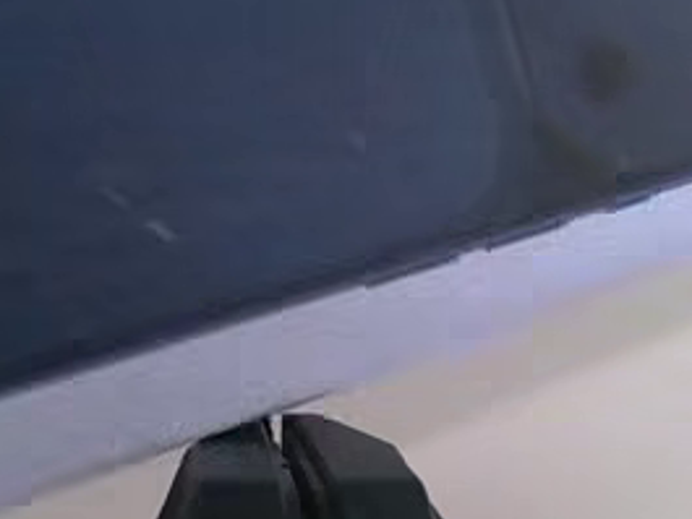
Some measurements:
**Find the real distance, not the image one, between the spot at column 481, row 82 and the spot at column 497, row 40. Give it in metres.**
0.005 metres

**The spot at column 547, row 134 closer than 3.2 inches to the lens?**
no

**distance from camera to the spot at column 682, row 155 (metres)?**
0.119 metres

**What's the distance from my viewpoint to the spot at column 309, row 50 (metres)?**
0.098 metres

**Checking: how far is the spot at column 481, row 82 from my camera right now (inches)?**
4.2 inches

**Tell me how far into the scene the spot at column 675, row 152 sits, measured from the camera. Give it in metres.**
0.119 metres

